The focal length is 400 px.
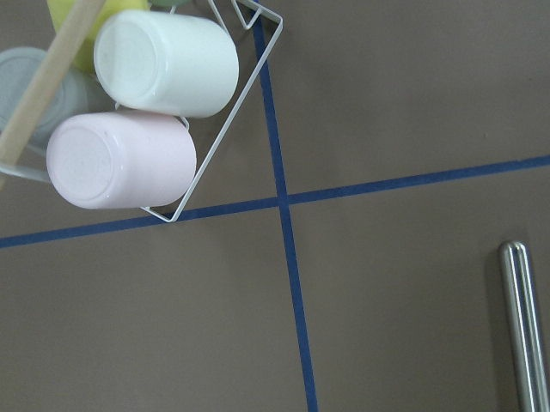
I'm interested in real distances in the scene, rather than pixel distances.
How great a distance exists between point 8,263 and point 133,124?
0.842ft

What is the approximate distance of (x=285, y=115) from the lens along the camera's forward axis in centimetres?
39.9

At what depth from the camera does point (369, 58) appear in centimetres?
39.8

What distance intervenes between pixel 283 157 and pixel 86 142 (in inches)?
7.89

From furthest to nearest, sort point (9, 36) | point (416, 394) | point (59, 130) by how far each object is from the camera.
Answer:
point (9, 36) → point (416, 394) → point (59, 130)

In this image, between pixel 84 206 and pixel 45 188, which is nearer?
pixel 84 206

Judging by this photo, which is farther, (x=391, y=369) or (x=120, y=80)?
(x=391, y=369)

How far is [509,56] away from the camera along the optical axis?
1.290ft

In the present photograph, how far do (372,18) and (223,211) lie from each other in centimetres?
24.4

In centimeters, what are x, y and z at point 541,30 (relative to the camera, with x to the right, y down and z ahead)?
(26.4, -17.6, 39.3)

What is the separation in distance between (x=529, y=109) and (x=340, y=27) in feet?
0.67

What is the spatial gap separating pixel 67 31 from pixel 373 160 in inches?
10.93

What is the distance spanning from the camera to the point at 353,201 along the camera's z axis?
0.39 m

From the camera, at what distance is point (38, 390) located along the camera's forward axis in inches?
15.70

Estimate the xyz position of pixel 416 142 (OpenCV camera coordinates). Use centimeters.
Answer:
(13.9, -6.5, 39.4)

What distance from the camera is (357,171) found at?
395 millimetres

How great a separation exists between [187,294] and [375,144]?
0.783 ft

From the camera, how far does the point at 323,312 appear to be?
0.39m

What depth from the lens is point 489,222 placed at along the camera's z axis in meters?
0.39

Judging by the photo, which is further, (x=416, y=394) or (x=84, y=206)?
(x=416, y=394)

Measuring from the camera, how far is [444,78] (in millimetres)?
395

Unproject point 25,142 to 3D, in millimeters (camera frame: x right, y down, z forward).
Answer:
(-147, -39, 234)

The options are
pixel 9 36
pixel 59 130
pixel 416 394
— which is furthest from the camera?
pixel 9 36
